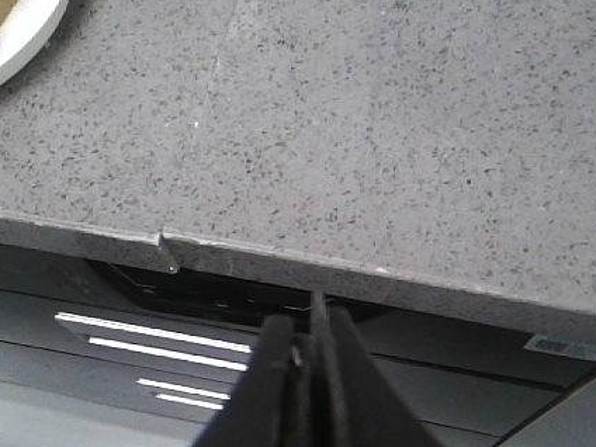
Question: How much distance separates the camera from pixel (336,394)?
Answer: 3.5 inches.

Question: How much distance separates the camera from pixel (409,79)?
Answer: 12.8 inches.

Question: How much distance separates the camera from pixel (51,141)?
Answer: 12.7 inches.

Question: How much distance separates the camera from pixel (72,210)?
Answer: 12.0 inches.

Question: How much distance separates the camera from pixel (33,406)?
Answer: 46.0 inches.

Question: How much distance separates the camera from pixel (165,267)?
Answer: 12.6 inches.

